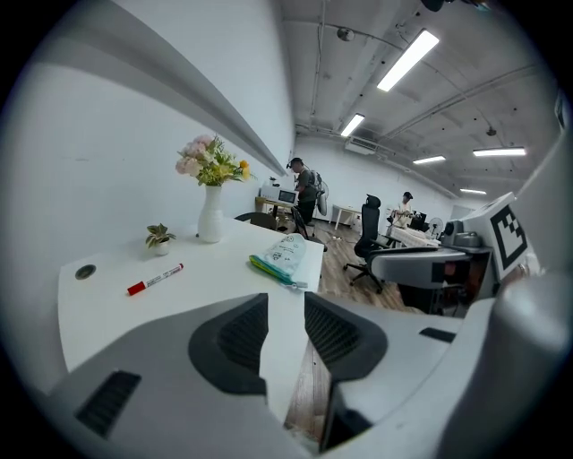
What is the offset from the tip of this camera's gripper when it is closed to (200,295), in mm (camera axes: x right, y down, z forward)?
(-187, 82, 126)

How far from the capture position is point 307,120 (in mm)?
3287

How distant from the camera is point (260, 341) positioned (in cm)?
9.7

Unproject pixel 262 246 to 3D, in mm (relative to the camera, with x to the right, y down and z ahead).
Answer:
(-93, 64, 520)

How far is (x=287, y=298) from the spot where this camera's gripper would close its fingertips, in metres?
0.20

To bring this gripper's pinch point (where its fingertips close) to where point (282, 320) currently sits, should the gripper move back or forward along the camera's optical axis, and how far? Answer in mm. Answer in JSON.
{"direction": "forward", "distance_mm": 117}

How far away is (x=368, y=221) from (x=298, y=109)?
3295mm

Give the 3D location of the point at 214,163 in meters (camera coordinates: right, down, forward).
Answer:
(-0.201, -0.184, 0.329)

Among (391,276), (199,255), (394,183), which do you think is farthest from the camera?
(394,183)

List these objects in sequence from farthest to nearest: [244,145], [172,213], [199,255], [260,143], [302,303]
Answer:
[260,143] → [244,145] → [172,213] → [199,255] → [302,303]

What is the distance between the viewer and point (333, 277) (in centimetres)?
165.1

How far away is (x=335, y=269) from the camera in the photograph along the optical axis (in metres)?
1.86

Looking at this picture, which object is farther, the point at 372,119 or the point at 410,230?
the point at 372,119

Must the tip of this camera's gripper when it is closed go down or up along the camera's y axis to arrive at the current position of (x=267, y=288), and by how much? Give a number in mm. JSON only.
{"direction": "down", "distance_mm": 86}

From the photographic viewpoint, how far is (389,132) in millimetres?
2783

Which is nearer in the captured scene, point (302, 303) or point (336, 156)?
point (302, 303)

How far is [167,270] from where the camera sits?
26.8 centimetres

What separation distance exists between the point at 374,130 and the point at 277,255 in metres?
4.68

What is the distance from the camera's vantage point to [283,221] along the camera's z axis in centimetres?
341.9

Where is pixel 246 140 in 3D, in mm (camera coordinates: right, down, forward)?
(-438, -980, 1293)

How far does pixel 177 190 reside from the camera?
0.62 metres

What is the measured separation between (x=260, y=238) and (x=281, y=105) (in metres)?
2.25

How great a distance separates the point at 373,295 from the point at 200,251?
5.947 feet

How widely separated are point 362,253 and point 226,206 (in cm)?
167.7

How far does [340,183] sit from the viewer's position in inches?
170.35

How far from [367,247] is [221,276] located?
69.14 inches

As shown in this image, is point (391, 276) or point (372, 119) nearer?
point (391, 276)
